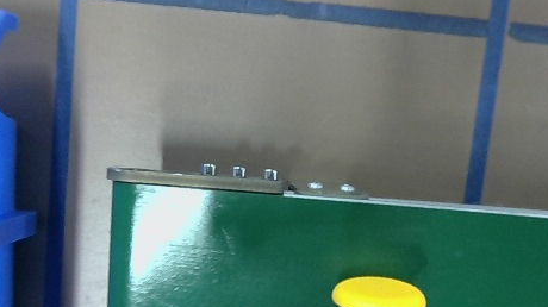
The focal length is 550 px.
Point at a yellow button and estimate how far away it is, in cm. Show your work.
Pixel: (386, 301)
Endpoints: (332, 295), (425, 306)
Apparent size = sqrt((425 - 332)^2 + (306 - 295)^2) = 94 px
Real size: about 4.2 cm
Depth = focal length * real size / apparent size = 550 * 4.2 / 94 = 24.6 cm
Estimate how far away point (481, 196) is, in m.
0.32
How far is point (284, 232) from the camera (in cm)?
25.4
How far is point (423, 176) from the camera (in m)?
0.32
